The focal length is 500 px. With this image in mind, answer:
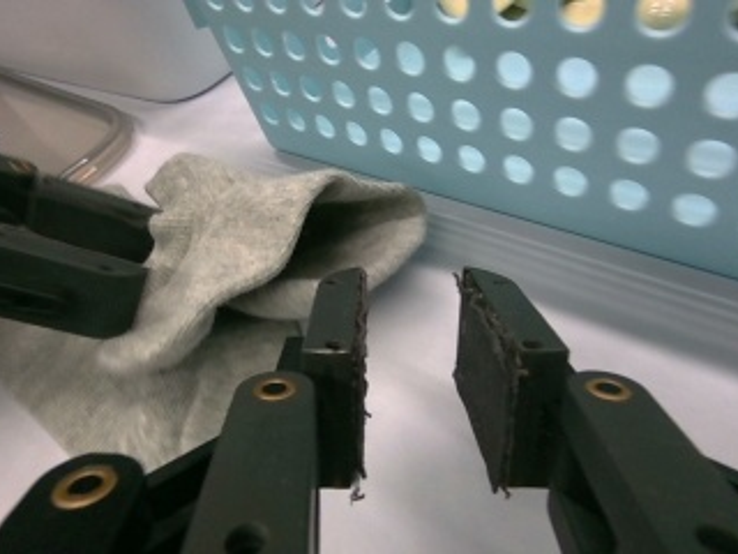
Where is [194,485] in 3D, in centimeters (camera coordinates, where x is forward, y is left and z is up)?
(6.4, 2.2, -2.7)

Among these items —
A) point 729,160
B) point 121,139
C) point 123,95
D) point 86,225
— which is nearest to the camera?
point 729,160

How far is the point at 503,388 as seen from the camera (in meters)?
0.07

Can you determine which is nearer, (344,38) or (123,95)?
(344,38)

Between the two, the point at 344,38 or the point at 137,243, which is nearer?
the point at 344,38

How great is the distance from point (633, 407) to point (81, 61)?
0.33 metres

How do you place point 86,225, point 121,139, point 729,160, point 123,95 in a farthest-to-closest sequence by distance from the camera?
point 123,95 → point 121,139 → point 86,225 → point 729,160

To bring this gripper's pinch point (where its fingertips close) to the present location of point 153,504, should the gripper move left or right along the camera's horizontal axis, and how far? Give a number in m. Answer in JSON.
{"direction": "left", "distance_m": 0.035}

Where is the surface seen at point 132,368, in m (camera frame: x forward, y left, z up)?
(0.130, 0.062, -0.024)

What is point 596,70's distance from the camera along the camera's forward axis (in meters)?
0.11

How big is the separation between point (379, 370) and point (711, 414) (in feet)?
0.26

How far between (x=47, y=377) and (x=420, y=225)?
0.13 metres

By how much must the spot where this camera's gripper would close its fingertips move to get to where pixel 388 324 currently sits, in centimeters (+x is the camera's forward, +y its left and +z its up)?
(3.5, 0.3, -0.7)

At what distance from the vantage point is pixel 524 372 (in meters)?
0.07

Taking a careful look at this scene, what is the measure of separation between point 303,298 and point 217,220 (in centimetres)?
3.6

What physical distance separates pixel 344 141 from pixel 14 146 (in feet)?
0.71

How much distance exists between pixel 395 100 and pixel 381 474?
105mm

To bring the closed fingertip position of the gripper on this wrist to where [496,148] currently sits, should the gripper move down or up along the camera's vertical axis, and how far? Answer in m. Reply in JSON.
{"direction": "up", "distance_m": 0.043}

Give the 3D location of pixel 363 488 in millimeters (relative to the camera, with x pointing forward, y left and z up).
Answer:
(118, 1, -50)

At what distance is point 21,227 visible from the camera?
16.5cm

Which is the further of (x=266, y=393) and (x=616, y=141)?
(x=616, y=141)

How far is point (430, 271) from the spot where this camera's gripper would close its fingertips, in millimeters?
45

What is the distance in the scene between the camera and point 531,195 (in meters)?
0.15

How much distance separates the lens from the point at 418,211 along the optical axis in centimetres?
15.8

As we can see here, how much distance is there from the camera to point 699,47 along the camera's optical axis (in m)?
0.09

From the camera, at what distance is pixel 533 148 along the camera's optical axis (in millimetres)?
134

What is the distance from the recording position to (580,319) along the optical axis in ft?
0.44
